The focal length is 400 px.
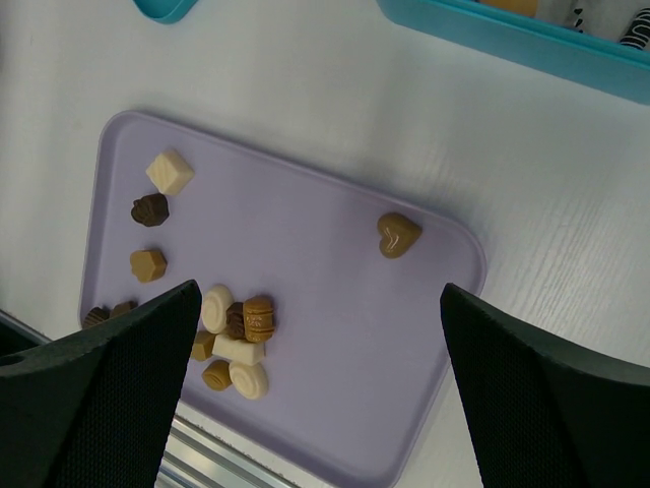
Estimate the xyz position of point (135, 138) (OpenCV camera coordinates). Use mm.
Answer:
(-153, -84, 316)

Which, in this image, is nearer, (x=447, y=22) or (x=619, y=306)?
(x=447, y=22)

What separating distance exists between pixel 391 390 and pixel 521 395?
205 millimetres

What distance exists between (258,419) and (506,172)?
0.262 metres

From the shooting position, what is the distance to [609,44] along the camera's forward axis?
163mm

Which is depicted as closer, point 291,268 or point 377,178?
point 377,178

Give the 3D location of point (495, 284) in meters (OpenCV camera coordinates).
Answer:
(0.106, 0.025, 0.248)

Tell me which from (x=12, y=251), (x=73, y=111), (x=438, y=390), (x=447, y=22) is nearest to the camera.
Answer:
(x=447, y=22)

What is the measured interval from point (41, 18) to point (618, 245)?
0.458m

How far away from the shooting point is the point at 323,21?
256mm

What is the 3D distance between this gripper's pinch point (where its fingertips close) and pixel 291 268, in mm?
143

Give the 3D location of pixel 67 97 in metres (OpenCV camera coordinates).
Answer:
(-0.220, -0.125, 0.335)

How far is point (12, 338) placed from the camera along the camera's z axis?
409mm

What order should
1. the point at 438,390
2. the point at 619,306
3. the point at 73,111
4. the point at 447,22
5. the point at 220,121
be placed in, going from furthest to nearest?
the point at 73,111
the point at 220,121
the point at 438,390
the point at 619,306
the point at 447,22

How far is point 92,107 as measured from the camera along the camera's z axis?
1.075 ft

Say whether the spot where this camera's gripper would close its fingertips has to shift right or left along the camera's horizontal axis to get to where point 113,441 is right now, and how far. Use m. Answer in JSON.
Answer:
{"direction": "left", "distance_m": 0.046}

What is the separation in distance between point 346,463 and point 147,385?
244mm

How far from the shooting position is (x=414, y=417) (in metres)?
0.279

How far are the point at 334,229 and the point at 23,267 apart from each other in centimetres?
32.9

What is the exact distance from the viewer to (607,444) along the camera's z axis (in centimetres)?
6.3

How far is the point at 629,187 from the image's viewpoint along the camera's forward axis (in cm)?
21.7

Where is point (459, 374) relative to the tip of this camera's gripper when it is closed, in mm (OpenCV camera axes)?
(46, 25, -20)

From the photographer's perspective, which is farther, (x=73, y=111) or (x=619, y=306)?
(x=73, y=111)

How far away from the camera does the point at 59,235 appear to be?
14.43 inches

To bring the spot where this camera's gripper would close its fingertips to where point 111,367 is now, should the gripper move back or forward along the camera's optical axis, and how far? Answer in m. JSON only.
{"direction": "back", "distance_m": 0.061}

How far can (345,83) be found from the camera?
0.845ft

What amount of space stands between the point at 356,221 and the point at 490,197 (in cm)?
8.5
